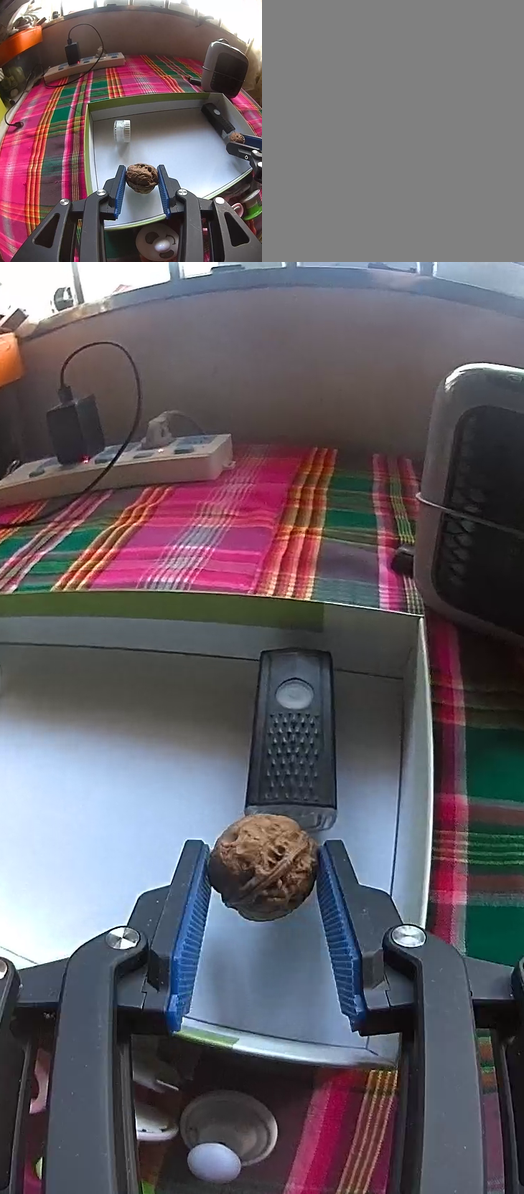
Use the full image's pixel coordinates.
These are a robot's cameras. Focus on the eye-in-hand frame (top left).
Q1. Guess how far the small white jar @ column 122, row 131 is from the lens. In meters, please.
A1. 0.137

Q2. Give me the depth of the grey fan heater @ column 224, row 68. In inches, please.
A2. 7.2

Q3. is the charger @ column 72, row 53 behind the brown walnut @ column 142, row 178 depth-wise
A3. yes

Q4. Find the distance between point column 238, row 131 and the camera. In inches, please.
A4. 6.2

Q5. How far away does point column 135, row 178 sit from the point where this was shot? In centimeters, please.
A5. 9.7

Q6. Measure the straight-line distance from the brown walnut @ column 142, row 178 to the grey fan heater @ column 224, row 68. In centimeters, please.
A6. 26.8

